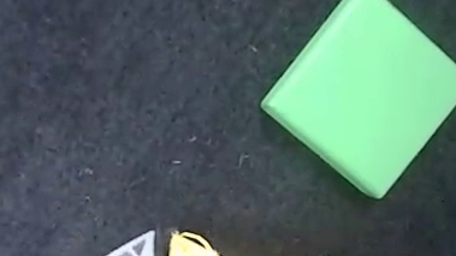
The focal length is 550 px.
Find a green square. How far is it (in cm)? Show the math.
Position in the image: (366, 94)
Opposite edges: (317, 153), (418, 30)
Apparent span = sqrt((418 - 317)^2 + (153 - 30)^2) = 159 px
Real span: about 3.5 cm
Distance = focal length * real span / apparent span = 550 * 3.5 / 159 = 12.1 cm
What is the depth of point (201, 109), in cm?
12.7
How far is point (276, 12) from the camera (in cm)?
12.7
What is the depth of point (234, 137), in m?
0.128
